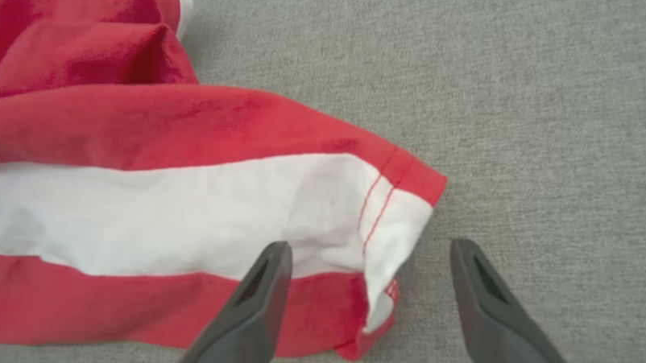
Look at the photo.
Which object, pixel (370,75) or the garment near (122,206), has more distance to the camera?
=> pixel (370,75)
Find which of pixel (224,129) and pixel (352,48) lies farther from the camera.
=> pixel (352,48)
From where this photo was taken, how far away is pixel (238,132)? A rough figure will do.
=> 13 cm
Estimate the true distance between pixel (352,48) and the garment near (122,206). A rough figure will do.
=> 12 cm
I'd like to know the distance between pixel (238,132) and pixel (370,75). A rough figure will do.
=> 8 cm
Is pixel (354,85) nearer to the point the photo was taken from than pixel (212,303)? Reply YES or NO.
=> NO
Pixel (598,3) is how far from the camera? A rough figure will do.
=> 16 cm
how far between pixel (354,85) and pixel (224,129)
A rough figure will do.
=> 7 cm
